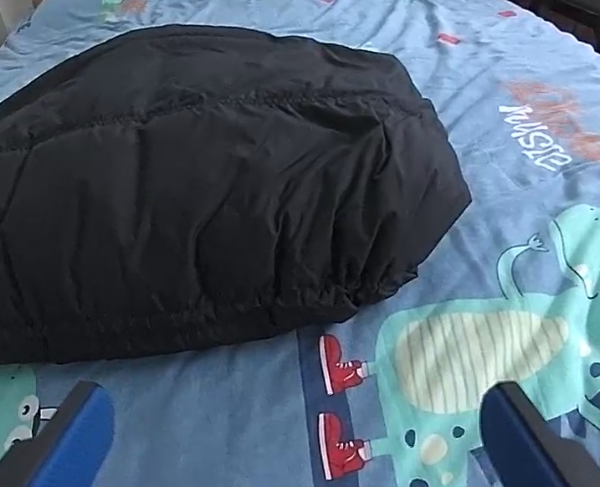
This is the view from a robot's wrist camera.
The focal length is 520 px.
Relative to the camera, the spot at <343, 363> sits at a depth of 0.37 m.
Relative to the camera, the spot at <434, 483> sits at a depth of 0.29 m.
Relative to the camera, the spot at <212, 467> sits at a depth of 0.32 m.
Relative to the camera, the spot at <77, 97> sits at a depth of 0.43 m.
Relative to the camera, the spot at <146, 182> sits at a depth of 0.36 m.
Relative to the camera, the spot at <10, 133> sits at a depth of 0.42 m.
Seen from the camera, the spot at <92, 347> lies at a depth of 0.37 m.
